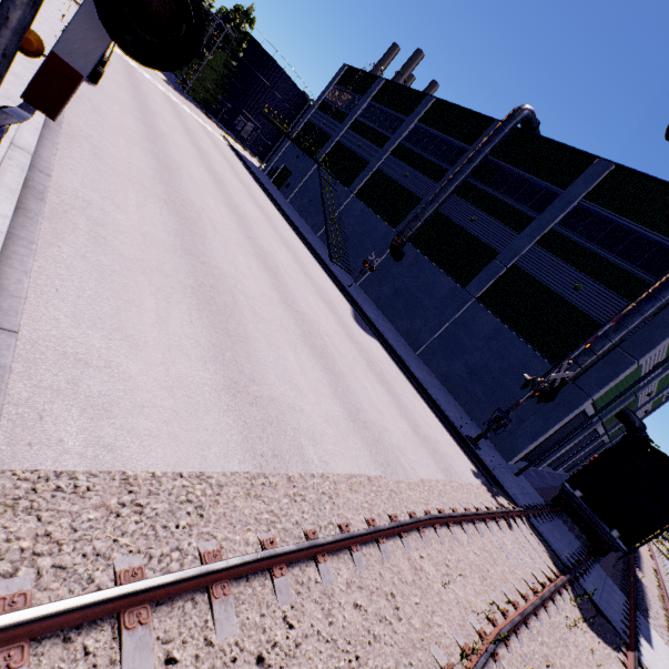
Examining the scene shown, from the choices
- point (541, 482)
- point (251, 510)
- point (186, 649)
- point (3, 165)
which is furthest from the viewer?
point (541, 482)

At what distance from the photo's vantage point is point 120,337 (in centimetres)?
547

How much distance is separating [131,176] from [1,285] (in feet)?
25.8

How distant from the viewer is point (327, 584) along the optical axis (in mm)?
4573

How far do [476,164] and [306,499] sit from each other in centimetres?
2435

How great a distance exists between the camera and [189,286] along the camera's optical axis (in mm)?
8257

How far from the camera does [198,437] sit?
508 cm

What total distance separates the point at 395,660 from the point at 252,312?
25.1 ft

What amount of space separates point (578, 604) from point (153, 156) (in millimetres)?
21206

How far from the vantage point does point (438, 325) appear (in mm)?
22165

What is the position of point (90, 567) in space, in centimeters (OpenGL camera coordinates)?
(-197, -189, -295)

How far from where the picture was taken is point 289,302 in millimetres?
12750

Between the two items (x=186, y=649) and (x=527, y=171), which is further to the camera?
(x=527, y=171)

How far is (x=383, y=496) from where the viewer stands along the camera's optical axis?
7247mm

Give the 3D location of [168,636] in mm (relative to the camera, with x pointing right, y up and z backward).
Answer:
(-1367, -2488, -2997)

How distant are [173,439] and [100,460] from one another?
96cm

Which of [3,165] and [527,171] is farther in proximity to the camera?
[527,171]

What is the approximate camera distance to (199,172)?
1832cm

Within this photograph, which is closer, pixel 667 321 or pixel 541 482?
pixel 667 321

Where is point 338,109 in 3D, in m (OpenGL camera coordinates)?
(0.54, 24.02, -37.50)

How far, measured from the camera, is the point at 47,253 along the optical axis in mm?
5710

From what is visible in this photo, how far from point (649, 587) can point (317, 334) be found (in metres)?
24.8

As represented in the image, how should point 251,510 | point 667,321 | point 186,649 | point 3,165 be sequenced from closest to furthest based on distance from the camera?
point 186,649
point 251,510
point 3,165
point 667,321
